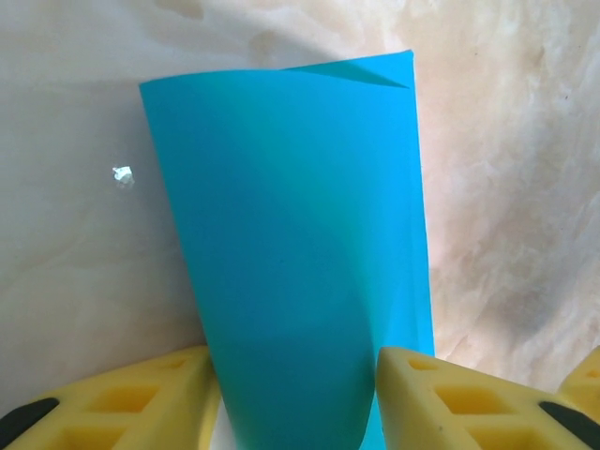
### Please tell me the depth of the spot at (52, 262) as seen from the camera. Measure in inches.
The camera sees the spot at (52, 262) at a depth of 2.7 in.

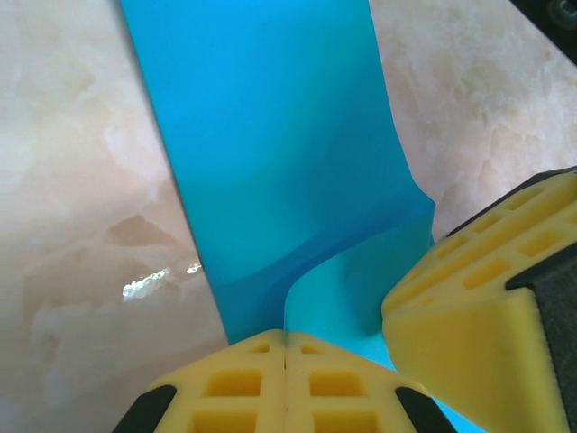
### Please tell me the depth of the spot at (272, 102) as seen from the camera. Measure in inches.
The camera sees the spot at (272, 102) at a depth of 4.4 in.

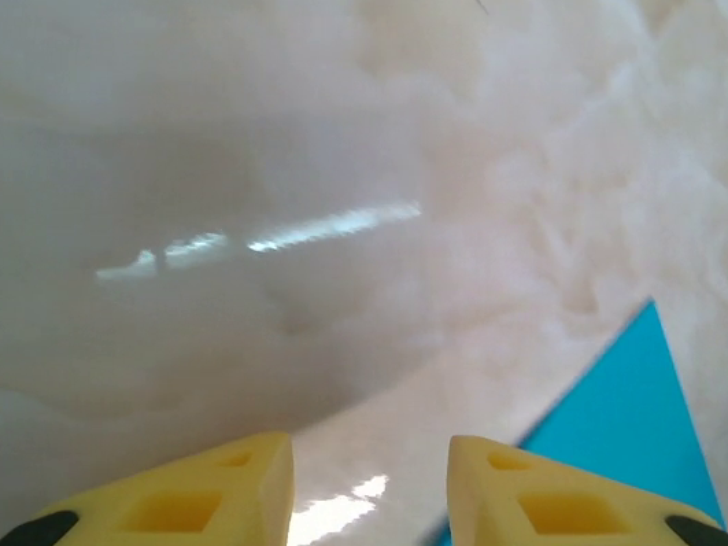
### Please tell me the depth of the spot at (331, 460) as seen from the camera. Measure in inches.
The camera sees the spot at (331, 460) at a depth of 4.0 in.

